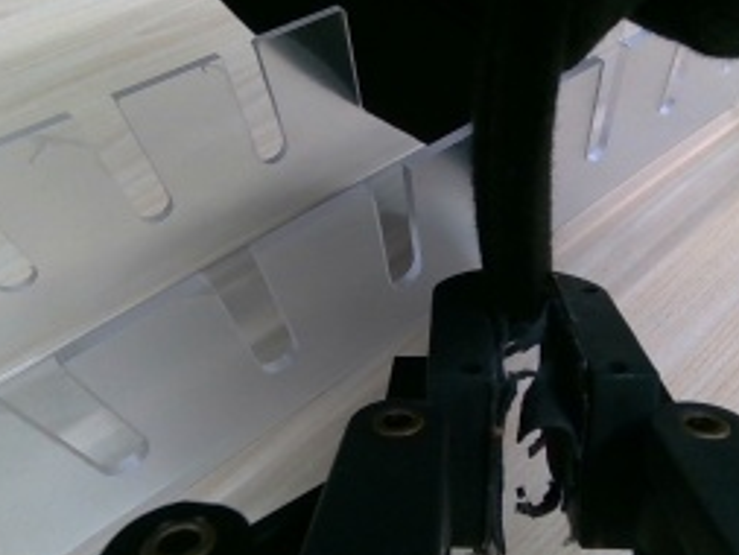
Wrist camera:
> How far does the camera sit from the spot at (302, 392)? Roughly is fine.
7 in from the camera.
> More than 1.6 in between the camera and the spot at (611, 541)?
yes
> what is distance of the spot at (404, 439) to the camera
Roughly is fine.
Looks like 3 in.
